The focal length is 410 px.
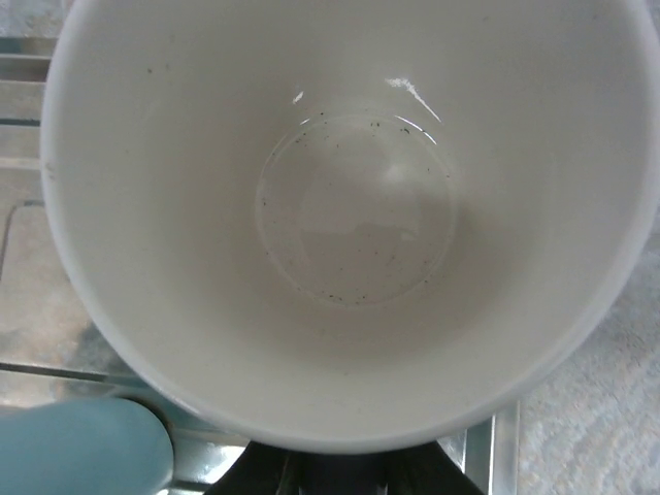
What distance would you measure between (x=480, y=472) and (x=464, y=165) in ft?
0.47

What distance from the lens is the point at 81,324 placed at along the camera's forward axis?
0.20 meters

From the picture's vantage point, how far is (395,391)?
0.214ft

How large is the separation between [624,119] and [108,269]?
3.15 inches

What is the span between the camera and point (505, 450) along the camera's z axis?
0.18 meters

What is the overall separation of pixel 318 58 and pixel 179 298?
76 mm

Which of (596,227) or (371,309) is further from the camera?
(371,309)

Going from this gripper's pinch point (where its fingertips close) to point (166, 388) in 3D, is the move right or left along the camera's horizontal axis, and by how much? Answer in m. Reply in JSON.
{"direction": "left", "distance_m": 0.025}

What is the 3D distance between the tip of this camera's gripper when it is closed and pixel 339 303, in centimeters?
4.6

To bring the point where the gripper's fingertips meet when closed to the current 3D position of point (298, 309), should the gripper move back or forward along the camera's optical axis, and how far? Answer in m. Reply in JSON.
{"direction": "forward", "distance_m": 0.024}

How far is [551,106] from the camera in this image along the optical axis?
74 mm

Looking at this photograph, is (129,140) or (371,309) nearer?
(129,140)

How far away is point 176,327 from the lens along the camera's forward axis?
66 millimetres

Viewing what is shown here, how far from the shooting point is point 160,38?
0.07 meters

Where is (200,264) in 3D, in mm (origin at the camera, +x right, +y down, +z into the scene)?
(-29, 4, 88)

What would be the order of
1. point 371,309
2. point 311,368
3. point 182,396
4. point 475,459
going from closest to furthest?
1. point 182,396
2. point 311,368
3. point 371,309
4. point 475,459

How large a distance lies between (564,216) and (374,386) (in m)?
0.04

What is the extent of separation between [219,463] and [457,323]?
0.519 ft

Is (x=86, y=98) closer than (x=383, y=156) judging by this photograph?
Yes

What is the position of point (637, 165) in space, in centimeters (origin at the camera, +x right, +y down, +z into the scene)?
(4.2, -1.1, 5.5)

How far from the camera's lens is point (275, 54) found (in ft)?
0.33

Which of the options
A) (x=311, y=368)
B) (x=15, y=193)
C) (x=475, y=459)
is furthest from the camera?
(x=15, y=193)

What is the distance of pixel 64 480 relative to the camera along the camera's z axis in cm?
13.4

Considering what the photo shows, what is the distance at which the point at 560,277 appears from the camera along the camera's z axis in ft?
0.21

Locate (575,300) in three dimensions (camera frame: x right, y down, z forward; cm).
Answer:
(3.4, 0.7, 5.6)

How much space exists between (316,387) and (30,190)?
0.730 ft

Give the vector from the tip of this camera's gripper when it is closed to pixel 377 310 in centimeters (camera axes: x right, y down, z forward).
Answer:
(1.2, -1.4, 3.8)
